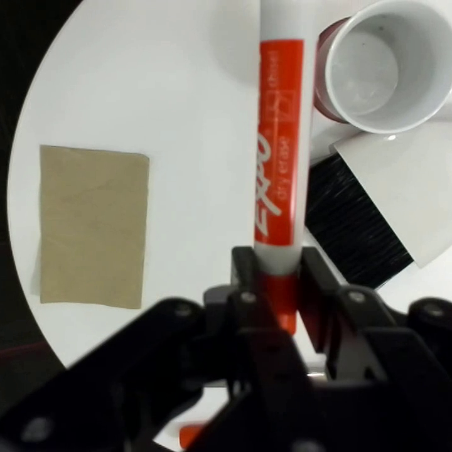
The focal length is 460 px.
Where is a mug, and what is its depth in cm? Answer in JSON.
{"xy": [388, 49], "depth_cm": 40.5}
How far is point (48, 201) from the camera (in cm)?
45.4
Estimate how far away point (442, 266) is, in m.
0.479
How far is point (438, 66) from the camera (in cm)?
35.4
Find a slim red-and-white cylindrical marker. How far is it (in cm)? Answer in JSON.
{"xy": [288, 33], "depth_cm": 13.2}
